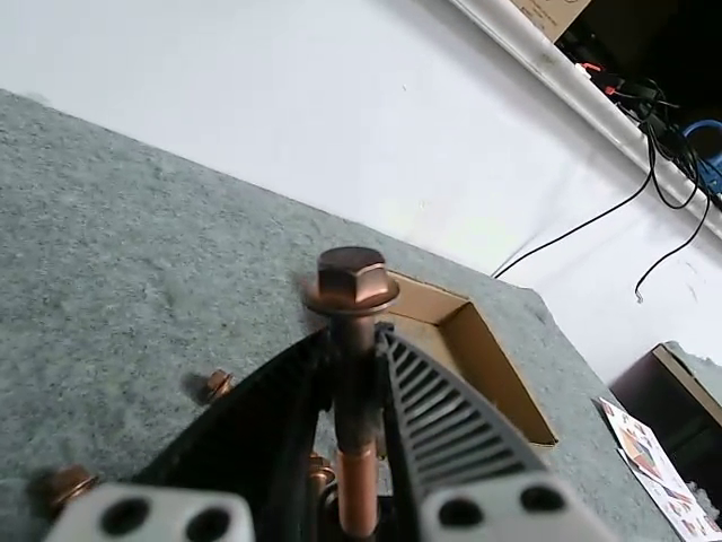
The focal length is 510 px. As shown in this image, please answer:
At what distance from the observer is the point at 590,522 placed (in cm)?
7.2

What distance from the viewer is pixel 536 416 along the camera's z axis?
39.7 cm

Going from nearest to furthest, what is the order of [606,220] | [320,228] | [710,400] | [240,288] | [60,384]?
[60,384] → [240,288] → [320,228] → [606,220] → [710,400]

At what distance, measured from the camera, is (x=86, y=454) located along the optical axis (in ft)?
0.68

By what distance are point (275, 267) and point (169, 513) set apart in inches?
12.58

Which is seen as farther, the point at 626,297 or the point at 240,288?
the point at 626,297

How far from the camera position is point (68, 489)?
0.18 metres

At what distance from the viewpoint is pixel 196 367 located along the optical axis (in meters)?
0.27

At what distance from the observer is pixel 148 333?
271 mm

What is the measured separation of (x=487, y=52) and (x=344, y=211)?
21.9cm

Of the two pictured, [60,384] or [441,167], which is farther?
[441,167]

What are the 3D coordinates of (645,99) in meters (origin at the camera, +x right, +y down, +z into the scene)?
(0.350, -0.211, 0.626)

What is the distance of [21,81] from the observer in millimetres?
369

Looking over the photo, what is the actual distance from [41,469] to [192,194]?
244 millimetres

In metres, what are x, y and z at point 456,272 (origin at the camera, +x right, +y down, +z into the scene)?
(0.115, 0.001, 0.612)

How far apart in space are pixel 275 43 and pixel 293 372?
0.37m

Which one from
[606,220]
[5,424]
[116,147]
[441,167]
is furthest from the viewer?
[606,220]

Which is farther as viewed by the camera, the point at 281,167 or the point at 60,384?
the point at 281,167

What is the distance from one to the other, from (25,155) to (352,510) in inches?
12.20

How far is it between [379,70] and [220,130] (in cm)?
15.6

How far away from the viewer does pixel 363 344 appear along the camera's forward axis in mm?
121

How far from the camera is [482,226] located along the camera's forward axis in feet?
2.26

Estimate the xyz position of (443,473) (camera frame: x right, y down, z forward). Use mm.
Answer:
(14, 34, 85)
